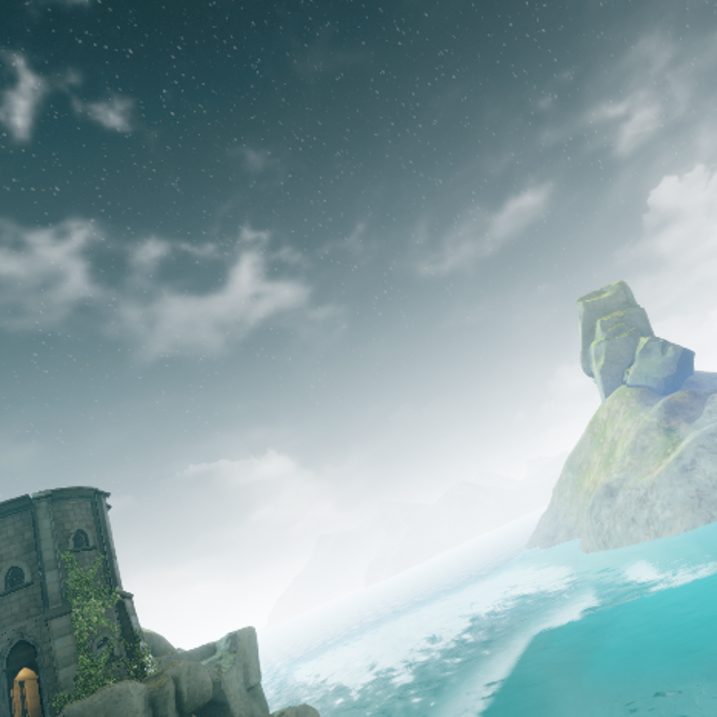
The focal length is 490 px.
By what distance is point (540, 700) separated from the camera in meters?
32.5

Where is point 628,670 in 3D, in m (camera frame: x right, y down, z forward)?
(13.42, 15.63, 25.56)

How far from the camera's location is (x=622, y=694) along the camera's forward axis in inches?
985

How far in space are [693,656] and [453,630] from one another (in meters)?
40.7

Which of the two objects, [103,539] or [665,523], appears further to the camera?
[665,523]

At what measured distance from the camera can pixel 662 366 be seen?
57.4 meters

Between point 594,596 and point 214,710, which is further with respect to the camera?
point 594,596

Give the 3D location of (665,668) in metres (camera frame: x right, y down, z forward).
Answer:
(14.36, 14.63, 24.13)

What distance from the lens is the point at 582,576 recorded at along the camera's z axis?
40779 millimetres

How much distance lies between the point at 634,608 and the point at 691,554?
449 centimetres

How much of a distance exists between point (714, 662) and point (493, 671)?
18.6 metres

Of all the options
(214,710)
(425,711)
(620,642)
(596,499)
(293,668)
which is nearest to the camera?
(214,710)

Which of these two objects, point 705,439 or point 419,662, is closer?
point 705,439

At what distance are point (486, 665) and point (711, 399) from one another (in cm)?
2968

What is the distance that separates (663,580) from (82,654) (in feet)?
98.7

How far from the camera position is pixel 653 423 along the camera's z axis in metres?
42.4

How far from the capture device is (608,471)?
52882 millimetres

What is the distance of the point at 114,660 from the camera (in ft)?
73.9

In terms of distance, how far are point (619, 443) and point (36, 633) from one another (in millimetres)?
52518

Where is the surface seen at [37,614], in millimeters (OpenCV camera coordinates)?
(-14599, 11634, 21742)

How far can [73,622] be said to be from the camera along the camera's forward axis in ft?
71.7

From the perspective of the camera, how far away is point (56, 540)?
23.3 metres

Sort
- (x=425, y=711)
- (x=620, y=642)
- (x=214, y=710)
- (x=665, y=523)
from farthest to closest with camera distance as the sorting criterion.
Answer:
1. (x=425, y=711)
2. (x=665, y=523)
3. (x=620, y=642)
4. (x=214, y=710)
